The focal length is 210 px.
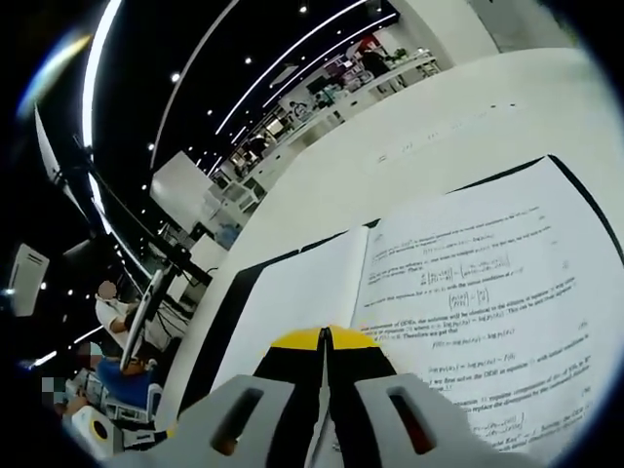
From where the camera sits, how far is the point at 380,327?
0.119 m

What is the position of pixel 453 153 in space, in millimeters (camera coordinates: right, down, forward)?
(157, -101, 190)

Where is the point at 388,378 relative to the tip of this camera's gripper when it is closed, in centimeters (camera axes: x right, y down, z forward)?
(2.0, -1.2, -6.7)

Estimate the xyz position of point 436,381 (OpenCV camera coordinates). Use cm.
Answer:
(5.8, 7.1, 7.2)

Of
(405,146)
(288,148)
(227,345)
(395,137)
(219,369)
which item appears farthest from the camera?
(288,148)

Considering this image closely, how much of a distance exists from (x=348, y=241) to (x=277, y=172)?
8.223 ft

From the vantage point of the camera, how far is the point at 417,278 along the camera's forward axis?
0.124 metres

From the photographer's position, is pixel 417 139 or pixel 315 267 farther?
pixel 417 139

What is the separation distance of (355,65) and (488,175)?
5.052m

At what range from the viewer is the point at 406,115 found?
0.382m

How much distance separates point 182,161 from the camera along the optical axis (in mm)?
3697

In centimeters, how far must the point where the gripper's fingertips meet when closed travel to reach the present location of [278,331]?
8.6

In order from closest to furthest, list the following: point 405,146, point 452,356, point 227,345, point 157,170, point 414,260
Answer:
1. point 452,356
2. point 414,260
3. point 227,345
4. point 405,146
5. point 157,170

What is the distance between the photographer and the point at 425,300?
10.9 centimetres

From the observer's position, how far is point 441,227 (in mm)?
135

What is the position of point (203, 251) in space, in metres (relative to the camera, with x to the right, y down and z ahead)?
(-1.151, 0.118, 1.787)

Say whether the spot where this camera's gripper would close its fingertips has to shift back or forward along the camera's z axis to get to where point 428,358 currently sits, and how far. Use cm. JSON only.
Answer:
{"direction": "back", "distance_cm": 4.1}

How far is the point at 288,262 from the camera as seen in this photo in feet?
0.904

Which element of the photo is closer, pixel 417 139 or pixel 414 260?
pixel 414 260

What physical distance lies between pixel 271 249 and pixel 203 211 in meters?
4.157

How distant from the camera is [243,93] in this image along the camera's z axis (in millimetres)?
3986

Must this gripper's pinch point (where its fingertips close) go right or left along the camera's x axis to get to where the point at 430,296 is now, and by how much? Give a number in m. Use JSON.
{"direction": "right", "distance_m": 0.063}

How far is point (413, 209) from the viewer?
169 mm

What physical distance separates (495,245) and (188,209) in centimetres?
455.1

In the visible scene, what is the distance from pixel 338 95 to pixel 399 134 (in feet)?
9.894

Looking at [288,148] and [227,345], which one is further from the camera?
[288,148]

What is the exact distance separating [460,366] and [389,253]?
0.102 meters
